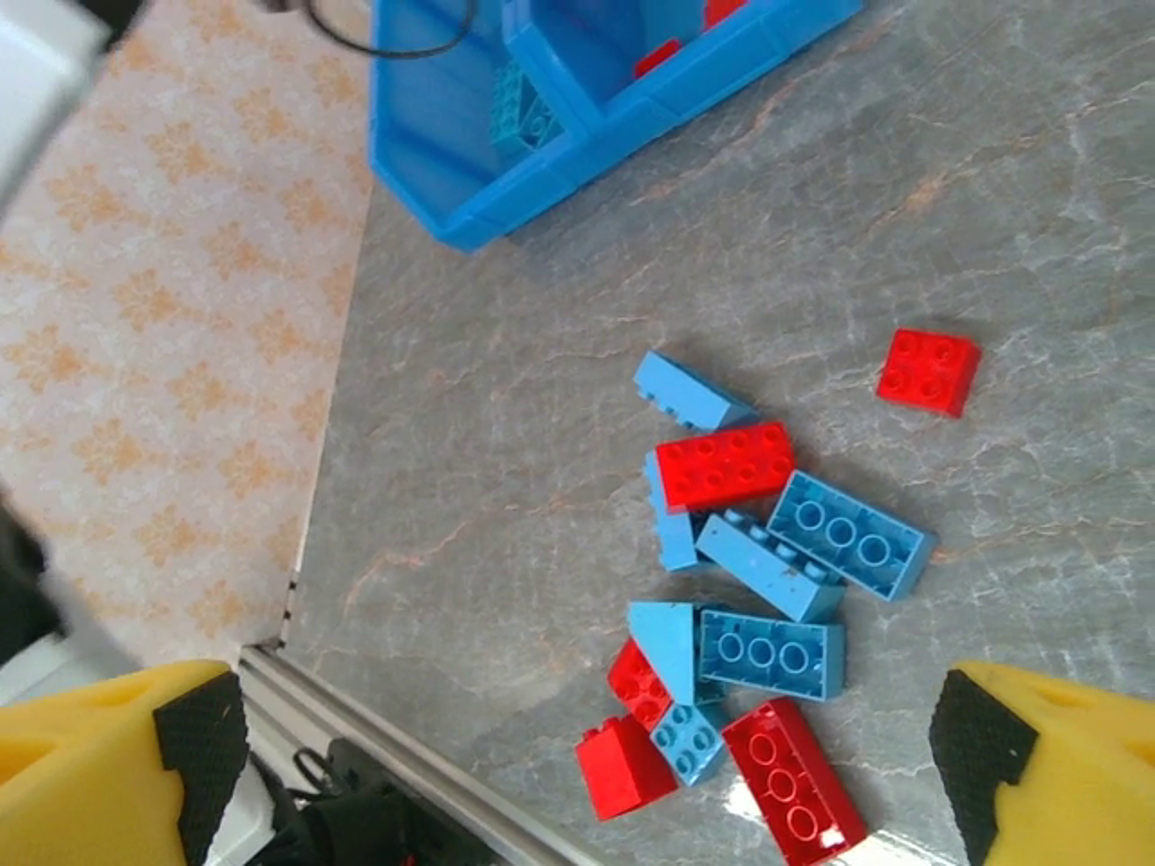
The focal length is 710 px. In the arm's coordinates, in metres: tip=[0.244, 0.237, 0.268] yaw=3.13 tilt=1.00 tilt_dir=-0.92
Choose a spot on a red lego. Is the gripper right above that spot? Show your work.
Red lego: pixel (816, 825)
Spot straight below the gripper: (1038, 644)
Error right in the image ≈ -0.087 m
Error up in the image ≈ -0.074 m
Image right, in the arm's axes = (cos(yaw), sin(yaw)) = (cos(3.13), sin(3.13)) = (-1.000, 0.012)
Image up, in the arm's axes = (-sin(yaw), cos(yaw)) = (-0.012, -1.000)
Move = error right × image right + error up × image up = -0.087 × (-1.000, 0.012) + (-0.074) × (-0.012, -1.000) = (0.088, 0.073) m
Target = tip + move = (0.244, 0.237) + (0.088, 0.073) = (0.332, 0.310) m
Distance to move = √(0.088² + 0.073²) = 0.114 m
Lined up (within 0.02 m)? 0.114 ≥ 0.02, so no
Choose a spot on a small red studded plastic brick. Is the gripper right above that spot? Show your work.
Small red studded plastic brick: pixel (715, 469)
Spot straight below the gripper: (1038, 644)
Error right in the image ≈ -0.114 m
Error up in the image ≈ 0.079 m
Image right, in the arm's axes = (cos(yaw), sin(yaw)) = (cos(3.13), sin(3.13)) = (-1.000, 0.012)
Image up, in the arm's axes = (-sin(yaw), cos(yaw)) = (-0.012, -1.000)
Move = error right × image right + error up × image up = -0.114 × (-1.000, 0.012) + 0.079 × (-0.012, -1.000) = (0.113, -0.080) m
Target = tip + move = (0.244, 0.237) + (0.113, -0.080) = (0.357, 0.157) m
Distance to move = √(0.113² + (-0.080)²) = 0.138 m
Lined up (within 0.02 m)? 0.138 ≥ 0.02, so no
